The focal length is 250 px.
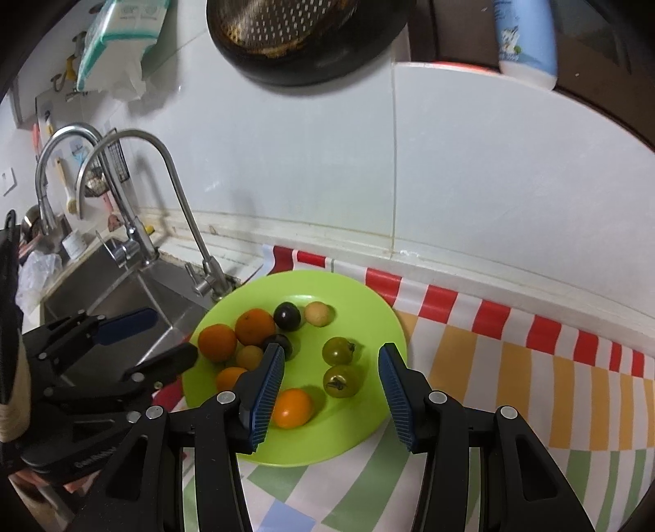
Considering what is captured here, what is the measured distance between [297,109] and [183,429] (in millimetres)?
274

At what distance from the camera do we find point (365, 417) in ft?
0.566

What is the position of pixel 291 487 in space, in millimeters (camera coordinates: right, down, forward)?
(-31, 158, 144)

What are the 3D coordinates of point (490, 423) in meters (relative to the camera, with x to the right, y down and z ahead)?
(0.054, 0.048, 0.063)

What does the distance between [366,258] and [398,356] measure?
19.3 cm

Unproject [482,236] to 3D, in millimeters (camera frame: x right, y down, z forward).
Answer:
(151, -46, 217)

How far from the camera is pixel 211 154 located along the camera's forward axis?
1.002ft

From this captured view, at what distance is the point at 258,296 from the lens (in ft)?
0.941

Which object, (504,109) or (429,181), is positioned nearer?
(504,109)

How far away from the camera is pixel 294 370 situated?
0.734 ft

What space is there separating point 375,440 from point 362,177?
242mm

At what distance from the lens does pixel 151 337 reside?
29.6cm

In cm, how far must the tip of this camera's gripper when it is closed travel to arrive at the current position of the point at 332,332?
12.4

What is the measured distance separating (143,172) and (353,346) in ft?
1.936

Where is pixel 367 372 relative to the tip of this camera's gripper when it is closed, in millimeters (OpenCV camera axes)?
(30, 42, 79)

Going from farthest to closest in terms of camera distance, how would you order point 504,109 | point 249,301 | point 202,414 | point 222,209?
point 222,209 > point 249,301 > point 504,109 > point 202,414

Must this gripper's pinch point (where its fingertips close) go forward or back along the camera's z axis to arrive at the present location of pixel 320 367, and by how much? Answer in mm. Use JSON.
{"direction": "forward", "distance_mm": 94}

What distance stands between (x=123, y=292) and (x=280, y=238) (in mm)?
376

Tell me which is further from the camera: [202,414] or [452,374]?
[452,374]

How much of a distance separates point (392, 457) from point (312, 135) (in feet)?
1.004

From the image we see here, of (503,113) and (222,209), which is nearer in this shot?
(503,113)

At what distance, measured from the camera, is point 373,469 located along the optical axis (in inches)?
5.99

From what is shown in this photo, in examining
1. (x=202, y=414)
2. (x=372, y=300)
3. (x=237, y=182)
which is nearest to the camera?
(x=202, y=414)

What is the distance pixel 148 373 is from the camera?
4.01 inches

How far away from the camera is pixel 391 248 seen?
0.279m

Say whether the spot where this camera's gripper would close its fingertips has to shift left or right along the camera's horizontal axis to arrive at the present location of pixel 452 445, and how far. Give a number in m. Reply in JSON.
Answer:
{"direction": "right", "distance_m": 0.032}

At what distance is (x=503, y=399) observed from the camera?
0.175 meters
